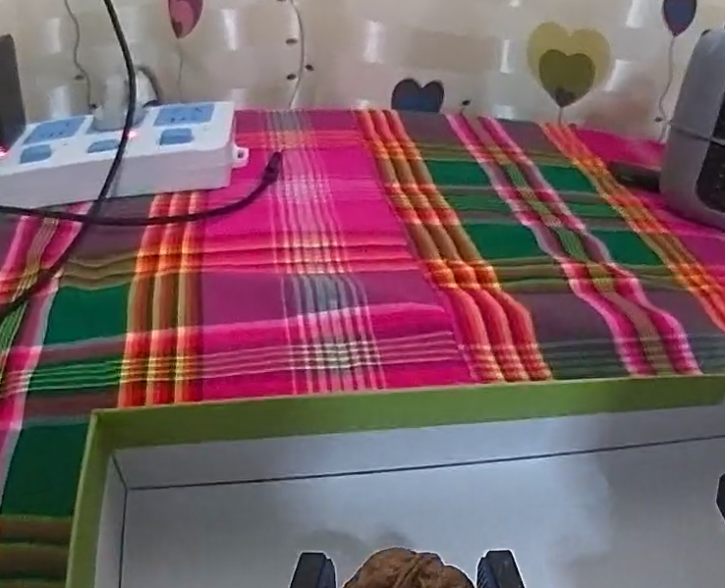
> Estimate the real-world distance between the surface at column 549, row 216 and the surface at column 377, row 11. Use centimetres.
A straight line from the surface at column 549, row 216 to the surface at column 377, row 11 would be 21.1 centimetres long.
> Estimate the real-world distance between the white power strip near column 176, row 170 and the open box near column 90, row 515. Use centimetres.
A straight line from the white power strip near column 176, row 170 to the open box near column 90, row 515 would be 21.6 centimetres long.
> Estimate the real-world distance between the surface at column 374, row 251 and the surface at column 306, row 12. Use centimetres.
A straight line from the surface at column 374, row 251 to the surface at column 306, row 12 would be 23.6 centimetres long.
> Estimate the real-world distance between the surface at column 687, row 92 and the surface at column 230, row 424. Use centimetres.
A straight line from the surface at column 687, row 92 to the surface at column 230, row 424 would be 32.6 centimetres long.
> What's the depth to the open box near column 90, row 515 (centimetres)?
The open box near column 90, row 515 appears at a camera distance of 13.1 centimetres.
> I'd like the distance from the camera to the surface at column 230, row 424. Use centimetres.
The surface at column 230, row 424 lies at roughly 15.5 centimetres from the camera.
